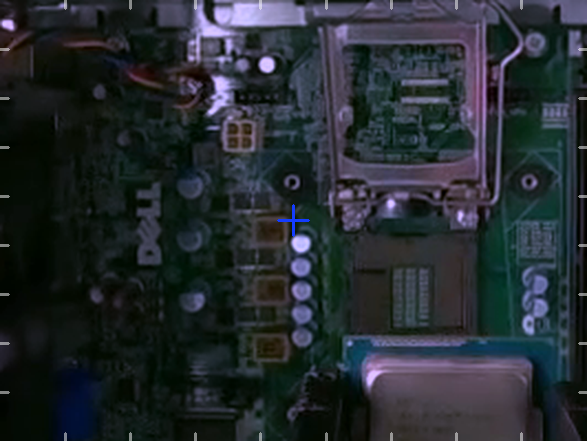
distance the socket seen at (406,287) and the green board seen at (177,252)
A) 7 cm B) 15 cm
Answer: A
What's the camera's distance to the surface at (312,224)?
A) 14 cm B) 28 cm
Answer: B
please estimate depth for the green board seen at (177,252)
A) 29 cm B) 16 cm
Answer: A
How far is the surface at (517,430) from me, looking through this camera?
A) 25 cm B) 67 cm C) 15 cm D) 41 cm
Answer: C
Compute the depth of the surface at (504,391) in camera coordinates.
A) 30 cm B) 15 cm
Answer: B
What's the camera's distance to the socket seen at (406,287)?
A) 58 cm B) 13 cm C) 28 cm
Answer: C
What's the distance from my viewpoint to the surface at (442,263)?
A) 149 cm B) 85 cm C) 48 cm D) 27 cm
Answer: D
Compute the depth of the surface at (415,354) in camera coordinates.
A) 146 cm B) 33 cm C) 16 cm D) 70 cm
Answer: C
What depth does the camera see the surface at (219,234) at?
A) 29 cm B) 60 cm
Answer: A
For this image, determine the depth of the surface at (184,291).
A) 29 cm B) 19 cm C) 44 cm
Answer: A
